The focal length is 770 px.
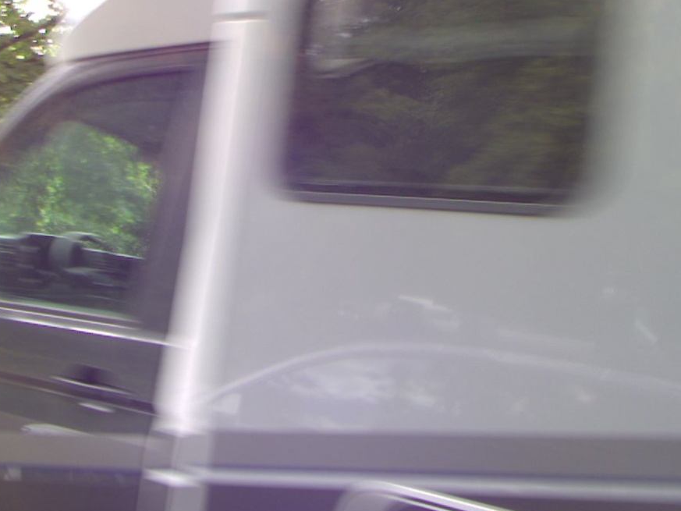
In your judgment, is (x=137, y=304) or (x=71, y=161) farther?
(x=71, y=161)

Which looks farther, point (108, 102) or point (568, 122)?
point (108, 102)

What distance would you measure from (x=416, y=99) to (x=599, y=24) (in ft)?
1.28

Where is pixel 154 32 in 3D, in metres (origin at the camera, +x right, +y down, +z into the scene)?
(-0.53, -0.61, 2.15)

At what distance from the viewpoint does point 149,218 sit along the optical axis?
6.56 feet

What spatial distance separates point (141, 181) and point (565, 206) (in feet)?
3.95

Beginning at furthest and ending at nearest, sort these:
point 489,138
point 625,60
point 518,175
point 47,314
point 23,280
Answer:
point 23,280, point 47,314, point 518,175, point 489,138, point 625,60

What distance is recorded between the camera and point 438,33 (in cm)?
173

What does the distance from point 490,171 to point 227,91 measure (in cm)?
64

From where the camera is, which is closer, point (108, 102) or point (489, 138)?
point (489, 138)

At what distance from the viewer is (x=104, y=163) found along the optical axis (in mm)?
2181

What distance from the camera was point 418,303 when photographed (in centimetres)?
151

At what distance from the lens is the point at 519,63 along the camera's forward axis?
166 cm

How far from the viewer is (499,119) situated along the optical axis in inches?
69.7

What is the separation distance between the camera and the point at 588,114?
4.87ft

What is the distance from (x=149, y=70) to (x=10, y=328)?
0.83 meters

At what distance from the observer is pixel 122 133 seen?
8.07 feet

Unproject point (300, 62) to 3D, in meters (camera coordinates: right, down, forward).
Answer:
(-0.10, -0.44, 1.83)

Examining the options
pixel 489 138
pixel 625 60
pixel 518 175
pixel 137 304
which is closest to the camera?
pixel 625 60

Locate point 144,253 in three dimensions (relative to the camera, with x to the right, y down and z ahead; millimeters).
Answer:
(-535, -4, 2060)

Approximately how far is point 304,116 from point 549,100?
549 millimetres

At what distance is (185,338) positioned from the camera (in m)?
1.91

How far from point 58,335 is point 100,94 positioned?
0.71m
